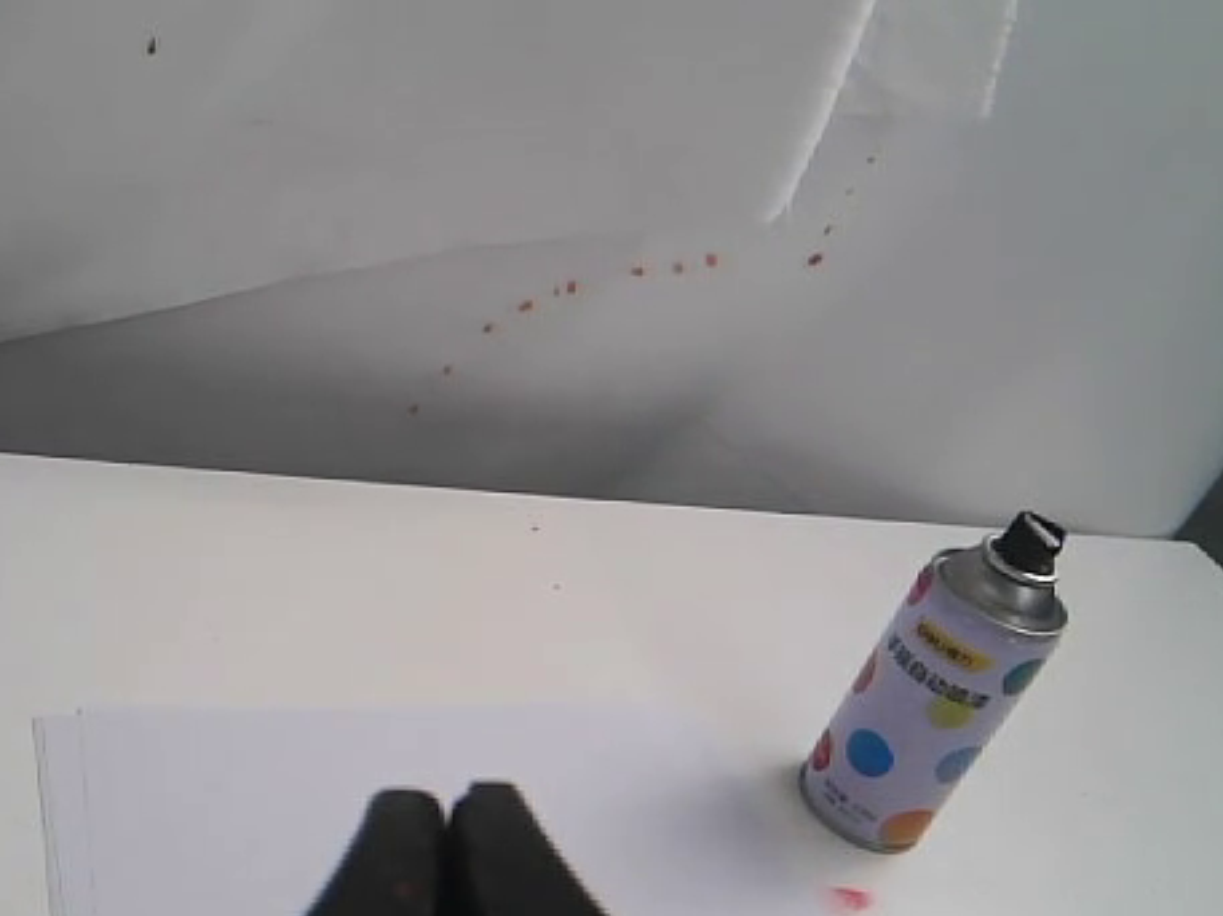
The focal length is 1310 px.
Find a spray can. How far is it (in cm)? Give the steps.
Position in the image: (978, 628)
Endpoints: (843, 836), (1044, 519)
Apparent size = sqrt((1044 - 843)^2 + (836 - 519)^2) = 375 px
Real size ≈ 16.7 cm
Distance = focal length * real size / apparent size = 1310 * 16.7 / 375 = 58.3 cm
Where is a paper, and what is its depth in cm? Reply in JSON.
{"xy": [199, 823], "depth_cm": 51.7}
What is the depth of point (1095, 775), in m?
0.709
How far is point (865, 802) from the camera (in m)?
0.596
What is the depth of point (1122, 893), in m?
0.638
